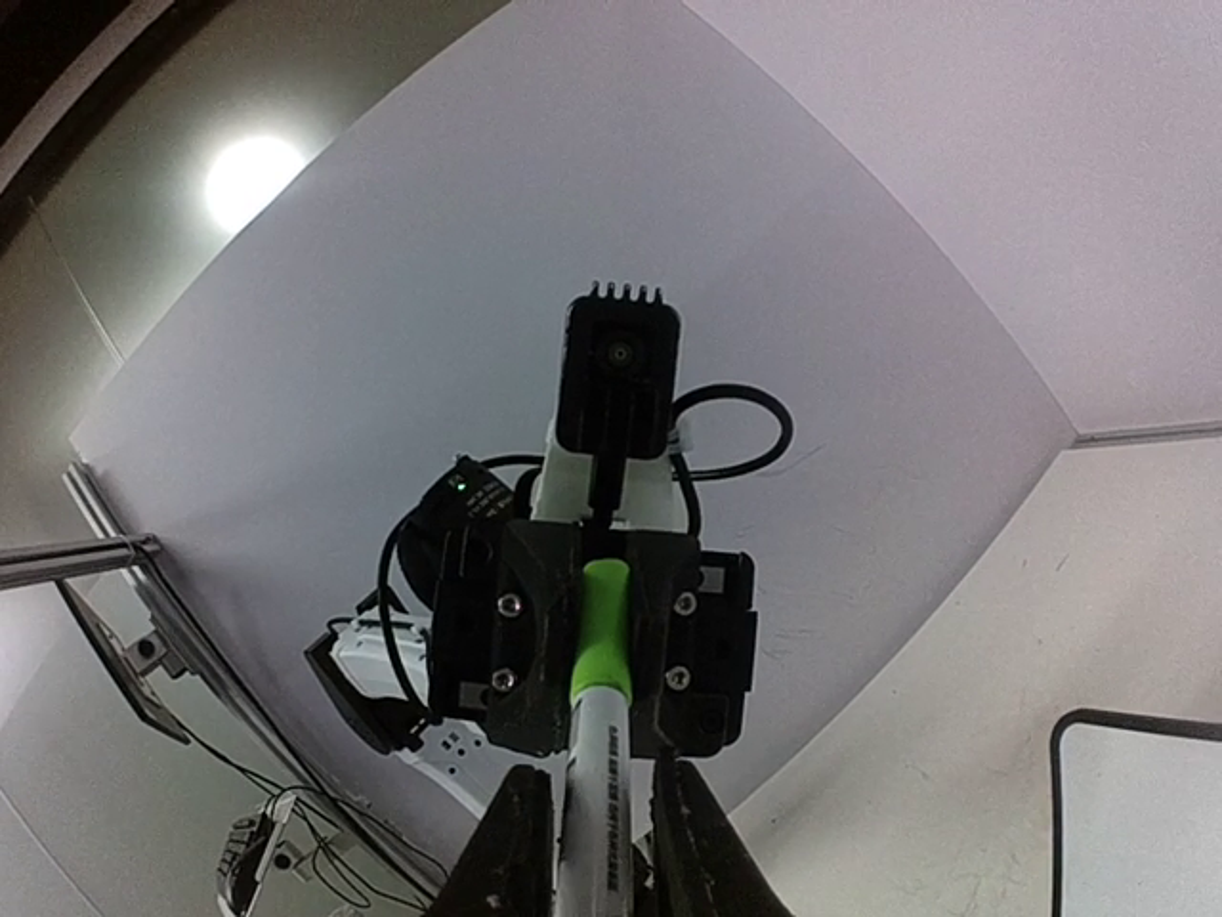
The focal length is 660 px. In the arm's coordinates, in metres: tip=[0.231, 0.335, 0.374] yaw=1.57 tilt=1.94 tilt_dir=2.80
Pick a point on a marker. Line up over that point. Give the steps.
Marker: pixel (594, 774)
Going straight down, the gripper lands at: (611, 791)
Offset right in the picture ≈ 0.002 m
Offset up in the picture ≈ -0.005 m (measured in the arm's xy plane; from this camera angle, the point appears above the landing spot)
Picture right, in the arm's axes = (cos(yaw), sin(yaw)) = (cos(1.57), sin(1.57)) = (0.001, 1.000)
Picture up, in the arm's axes = (-sin(yaw), cos(yaw)) = (-1.000, 0.001)
Move = offset right × picture right + offset up × picture up = 0.002 × (0.001, 1.000) + (-0.005) × (-1.000, 0.001) = (0.005, 0.002) m
Goal = tip + move = (0.231, 0.335) + (0.005, 0.002) = (0.236, 0.337) m
Length of the move = √(0.005² + 0.002²) = 0.005 m
Lined up to begin with (within 0.02 m)? 0.005 < 0.02, so yes
